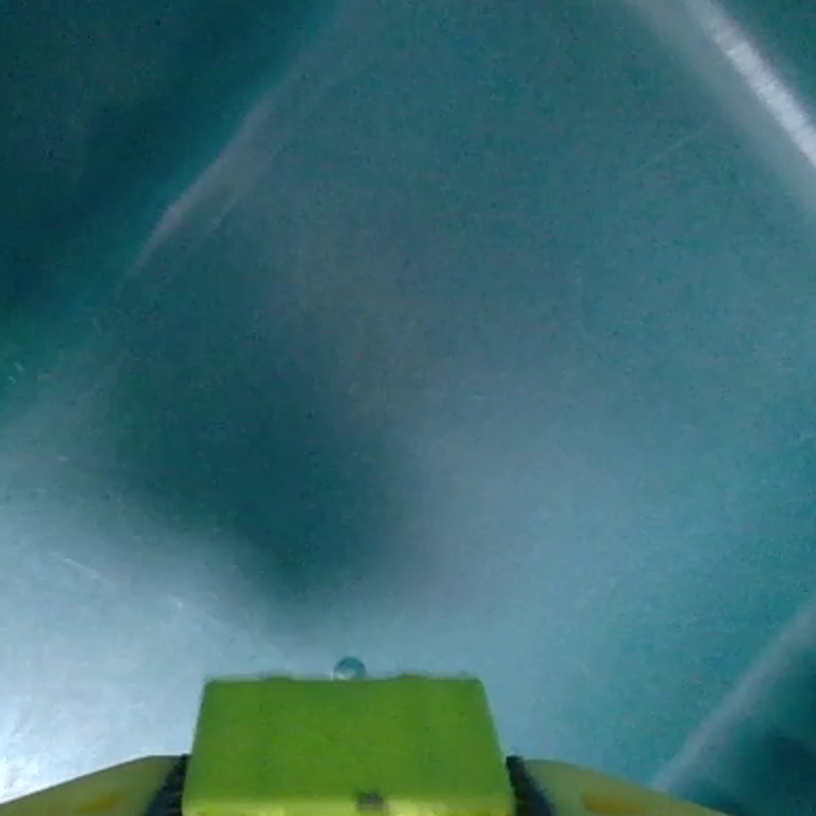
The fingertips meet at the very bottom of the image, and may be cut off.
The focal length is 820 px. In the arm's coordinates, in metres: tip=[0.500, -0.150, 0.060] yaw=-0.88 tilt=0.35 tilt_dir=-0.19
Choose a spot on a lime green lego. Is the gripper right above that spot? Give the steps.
Lime green lego: pixel (346, 804)
Where the gripper would land: (349, 800)
Error right in the picture: about -0.003 m
Error up in the picture: about 0.007 m
Picture right, in the arm's axes = (cos(yaw), sin(yaw)) = (cos(-0.88), sin(-0.88)) = (0.637, -0.771)
Picture up, in the arm's axes = (-sin(yaw), cos(yaw)) = (0.771, 0.637)
Move = error right * picture right + error up * picture up = -0.003 * (0.637, -0.771) + 0.007 * (0.771, 0.637) = (0.003, 0.007) m
Goal = tip + move = (0.500, -0.150) + (0.003, 0.007) = (0.503, -0.143) m
Length of the move = sqrt(0.003^2 + 0.007^2) = 0.008 m
Lined up (within 0.02 m)? 0.008 < 0.02, so yes
